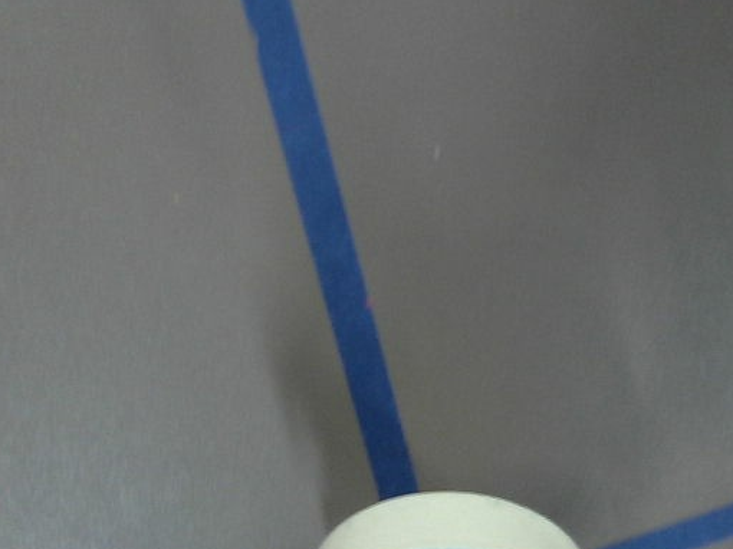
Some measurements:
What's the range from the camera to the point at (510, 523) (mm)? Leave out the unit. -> 126
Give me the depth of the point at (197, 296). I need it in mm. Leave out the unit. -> 168
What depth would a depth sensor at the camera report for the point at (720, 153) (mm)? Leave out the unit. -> 172
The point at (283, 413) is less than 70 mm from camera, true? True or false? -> false
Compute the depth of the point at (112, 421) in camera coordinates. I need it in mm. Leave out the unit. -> 177
